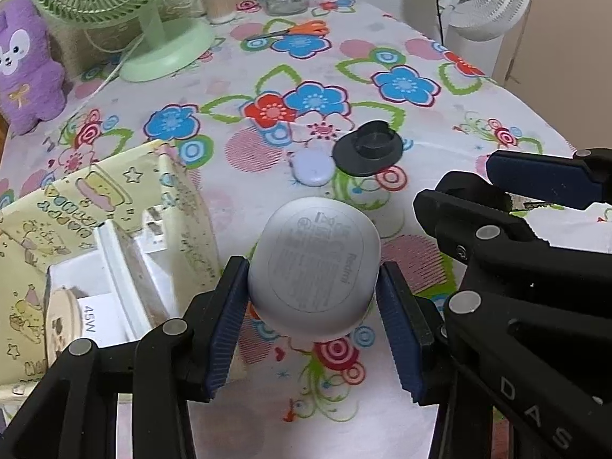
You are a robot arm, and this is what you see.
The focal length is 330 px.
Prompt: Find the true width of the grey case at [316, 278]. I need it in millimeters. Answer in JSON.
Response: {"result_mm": 43}

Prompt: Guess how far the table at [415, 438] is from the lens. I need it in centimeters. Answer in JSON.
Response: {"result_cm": 16.6}

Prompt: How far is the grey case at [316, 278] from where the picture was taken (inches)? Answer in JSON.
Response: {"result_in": 4.1}

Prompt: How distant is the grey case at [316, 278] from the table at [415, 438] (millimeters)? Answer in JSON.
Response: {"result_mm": 172}

